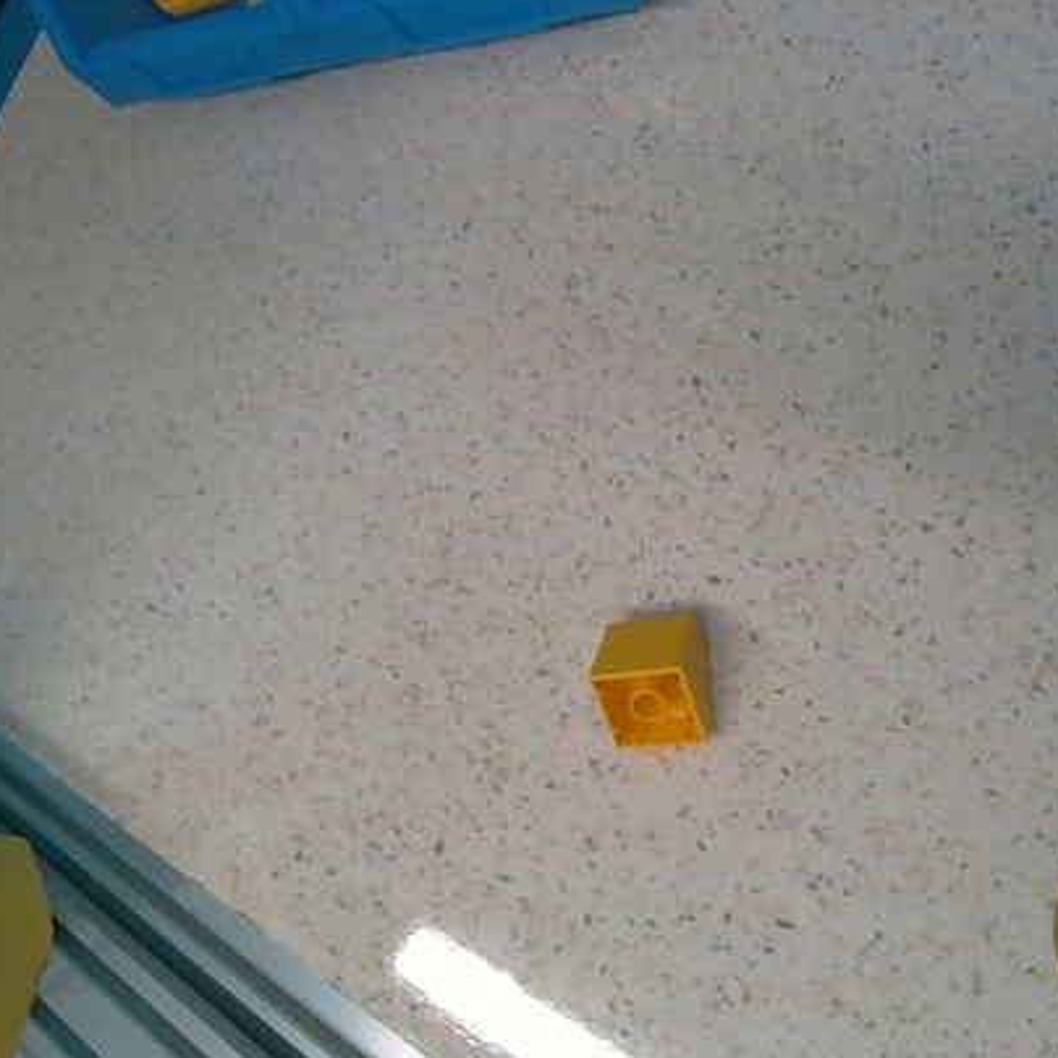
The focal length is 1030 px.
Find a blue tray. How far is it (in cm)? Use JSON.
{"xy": [346, 11], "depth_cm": 44.0}
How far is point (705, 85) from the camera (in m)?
0.410
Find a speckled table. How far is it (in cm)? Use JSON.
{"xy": [870, 339], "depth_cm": 35.0}
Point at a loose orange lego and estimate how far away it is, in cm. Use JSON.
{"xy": [653, 679], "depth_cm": 32.9}
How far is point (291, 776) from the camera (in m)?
0.405
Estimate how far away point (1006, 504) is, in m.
0.316
